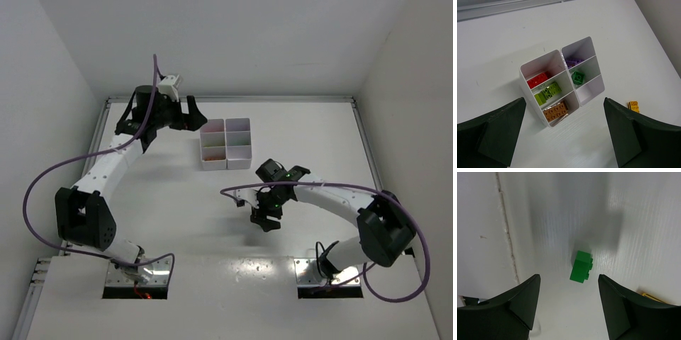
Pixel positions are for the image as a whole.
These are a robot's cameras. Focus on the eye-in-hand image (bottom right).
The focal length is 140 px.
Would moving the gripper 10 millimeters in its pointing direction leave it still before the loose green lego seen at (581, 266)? yep
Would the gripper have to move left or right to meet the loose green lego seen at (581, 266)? right
